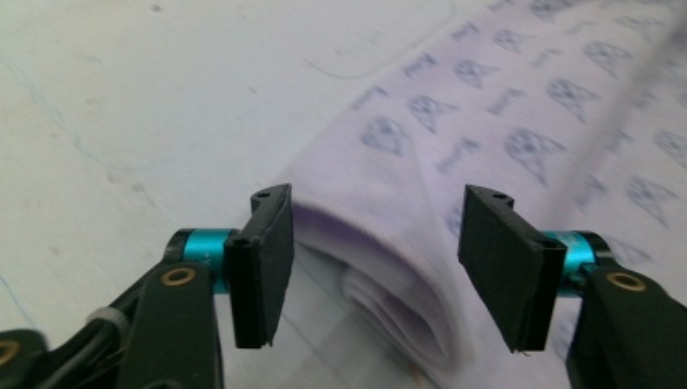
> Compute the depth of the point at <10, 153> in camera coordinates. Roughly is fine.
17 centimeters
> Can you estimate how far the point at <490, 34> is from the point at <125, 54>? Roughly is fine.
25 centimeters
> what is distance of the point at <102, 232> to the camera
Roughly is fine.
16 centimeters
